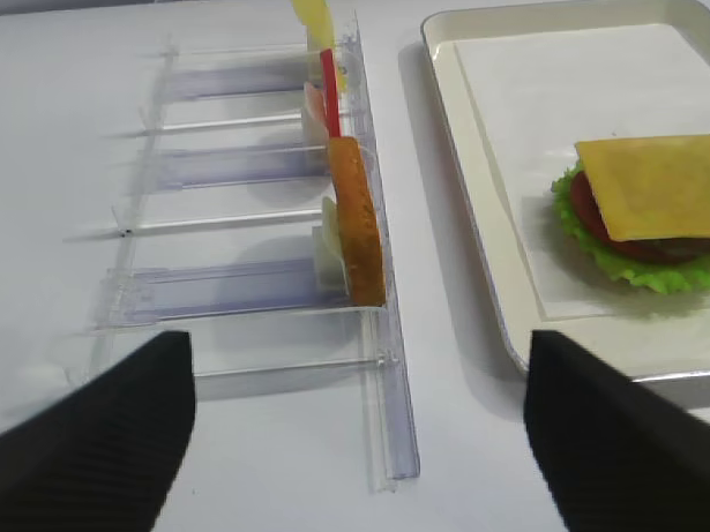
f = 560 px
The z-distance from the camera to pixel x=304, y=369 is 32.8 cm.
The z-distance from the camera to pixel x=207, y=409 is 31.7 cm.
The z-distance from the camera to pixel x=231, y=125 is 46.3 cm.
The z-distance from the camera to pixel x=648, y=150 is 34.8 cm.
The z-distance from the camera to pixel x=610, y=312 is 33.3 cm.
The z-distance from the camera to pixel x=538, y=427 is 11.4 cm.
